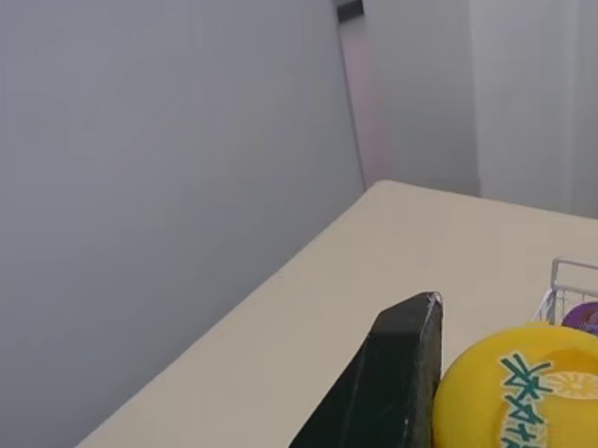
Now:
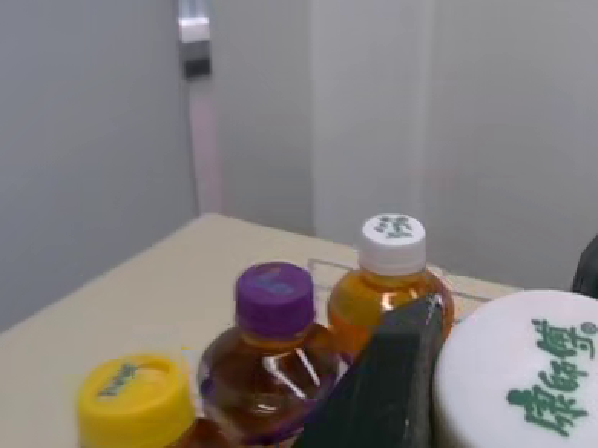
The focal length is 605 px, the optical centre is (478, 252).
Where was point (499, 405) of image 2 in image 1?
moved
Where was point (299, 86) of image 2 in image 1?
[459, 43]
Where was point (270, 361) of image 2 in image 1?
hidden
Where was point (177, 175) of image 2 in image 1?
[343, 144]
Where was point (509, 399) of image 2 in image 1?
moved
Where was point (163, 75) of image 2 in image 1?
[324, 46]
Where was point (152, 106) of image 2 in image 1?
[317, 78]
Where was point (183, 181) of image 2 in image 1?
[348, 149]
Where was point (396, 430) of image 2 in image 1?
on the gripper
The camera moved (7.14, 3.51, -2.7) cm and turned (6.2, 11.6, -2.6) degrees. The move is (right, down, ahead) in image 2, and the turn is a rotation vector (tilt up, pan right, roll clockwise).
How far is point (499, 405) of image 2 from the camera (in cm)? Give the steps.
Match in image 1: it moved, so can't triangulate
Estimated depth: about 7.3 cm
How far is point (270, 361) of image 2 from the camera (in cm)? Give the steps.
Match in image 1: hidden, so can't triangulate
Estimated depth: about 25.3 cm
